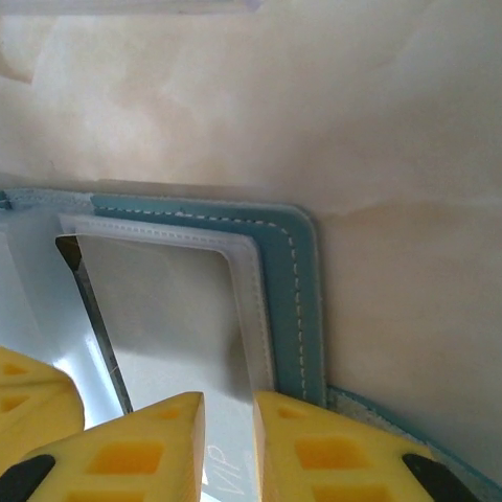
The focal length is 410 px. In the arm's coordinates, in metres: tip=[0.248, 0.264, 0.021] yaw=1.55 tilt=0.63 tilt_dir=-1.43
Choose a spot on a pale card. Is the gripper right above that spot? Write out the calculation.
Pale card: at (225, 462)
Where the gripper would land: (240, 398)
Gap right in the picture ≈ -0.004 m
Gap up in the picture ≈ -0.029 m
Picture right, in the arm's axes = (cos(yaw), sin(yaw)) = (cos(1.55), sin(1.55)) = (0.021, 1.000)
Picture up, in the arm's axes = (-sin(yaw), cos(yaw)) = (-1.000, 0.021)
Move = gap right × picture right + gap up × picture up = -0.004 × (0.021, 1.000) + (-0.029) × (-1.000, 0.021) = (0.029, -0.005) m
Goal = tip + move = (0.248, 0.264) + (0.029, -0.005) = (0.277, 0.259) m
Distance to move = √(0.029² + (-0.005)²) = 0.029 m
Lined up (within 0.02 m)? 0.029 ≥ 0.02, so no
